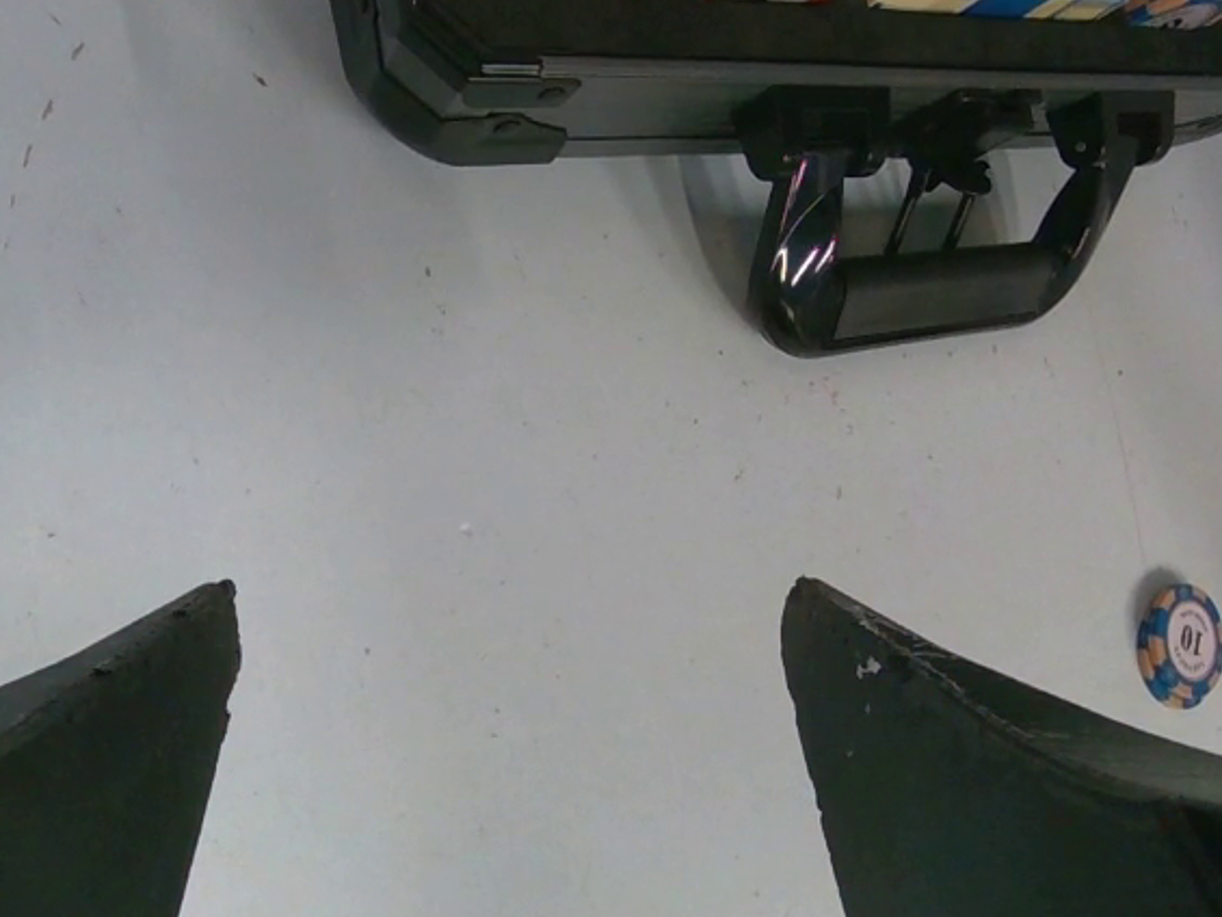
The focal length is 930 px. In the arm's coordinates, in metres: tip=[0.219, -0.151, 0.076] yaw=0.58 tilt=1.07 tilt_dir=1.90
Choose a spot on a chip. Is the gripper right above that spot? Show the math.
Chip: at (1181, 623)
Spot straight below the gripper: (385, 615)
Offset right in the picture: about 0.287 m
Offset up in the picture: about -0.004 m
Picture right, in the arm's axes = (cos(yaw), sin(yaw)) = (cos(0.58), sin(0.58)) = (0.836, 0.548)
Picture up, in the arm's axes = (-sin(yaw), cos(yaw)) = (-0.548, 0.836)
Move = offset right * picture right + offset up * picture up = 0.287 * (0.836, 0.548) + (-0.004) * (-0.548, 0.836) = (0.242, 0.154) m
New position = tip + move = (0.219, -0.151) + (0.242, 0.154) = (0.461, 0.003) m
Distance to move = sqrt(0.242^2 + 0.154^2) = 0.287 m
Lined up (within 0.02 m)? 0.287 >= 0.02, so no
